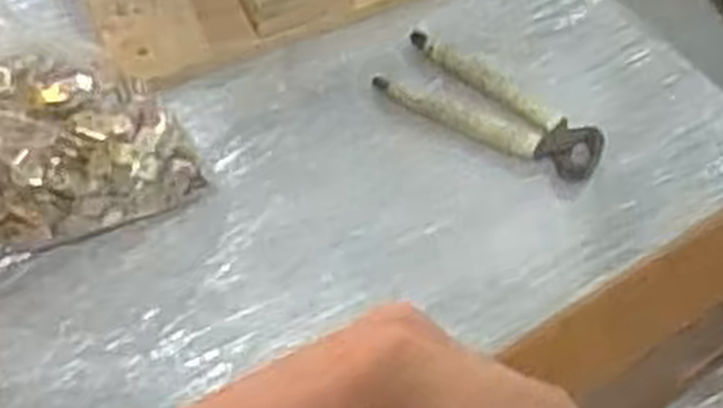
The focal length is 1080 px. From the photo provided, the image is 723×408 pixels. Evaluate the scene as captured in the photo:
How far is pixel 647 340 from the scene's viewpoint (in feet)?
1.179

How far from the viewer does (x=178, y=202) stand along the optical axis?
0.848m

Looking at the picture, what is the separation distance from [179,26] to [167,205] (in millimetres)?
187

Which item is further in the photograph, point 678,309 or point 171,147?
point 171,147

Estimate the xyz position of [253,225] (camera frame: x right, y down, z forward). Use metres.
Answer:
(-0.082, 0.016, 0.860)

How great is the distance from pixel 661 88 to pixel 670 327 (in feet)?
1.921

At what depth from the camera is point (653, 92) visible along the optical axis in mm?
905

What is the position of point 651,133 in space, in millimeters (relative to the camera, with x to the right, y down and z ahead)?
(245, -59, 887)

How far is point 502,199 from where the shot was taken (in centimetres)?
85.9

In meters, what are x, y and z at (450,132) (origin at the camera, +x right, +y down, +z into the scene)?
(0.074, -0.060, 0.888)

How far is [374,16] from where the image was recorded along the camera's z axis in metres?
0.948

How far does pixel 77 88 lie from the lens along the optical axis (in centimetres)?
85.2

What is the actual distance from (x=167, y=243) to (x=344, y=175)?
0.146 m

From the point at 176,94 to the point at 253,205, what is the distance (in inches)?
4.89

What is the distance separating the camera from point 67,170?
2.651 ft

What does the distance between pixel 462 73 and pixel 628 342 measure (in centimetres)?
56.3

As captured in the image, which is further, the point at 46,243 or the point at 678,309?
the point at 46,243

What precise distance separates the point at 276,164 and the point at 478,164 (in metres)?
0.163

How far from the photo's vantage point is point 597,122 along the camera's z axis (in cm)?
90.1

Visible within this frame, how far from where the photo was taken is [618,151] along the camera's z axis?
2.899 feet
